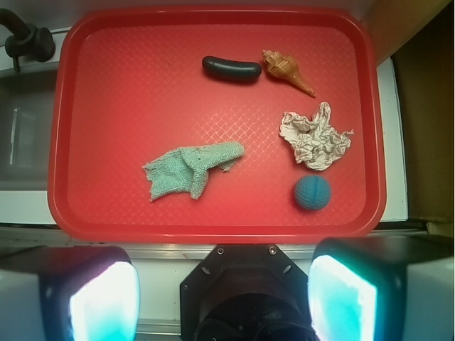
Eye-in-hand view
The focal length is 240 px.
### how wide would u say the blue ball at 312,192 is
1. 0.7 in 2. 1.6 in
2. 1.6 in

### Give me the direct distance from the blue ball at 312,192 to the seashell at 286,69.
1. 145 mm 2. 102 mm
1. 145 mm

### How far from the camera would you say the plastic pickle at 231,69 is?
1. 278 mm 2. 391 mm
1. 278 mm

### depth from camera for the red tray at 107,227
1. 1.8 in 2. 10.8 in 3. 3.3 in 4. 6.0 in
2. 10.8 in

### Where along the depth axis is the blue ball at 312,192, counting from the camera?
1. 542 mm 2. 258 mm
2. 258 mm

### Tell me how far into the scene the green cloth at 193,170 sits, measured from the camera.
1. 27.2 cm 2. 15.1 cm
1. 27.2 cm

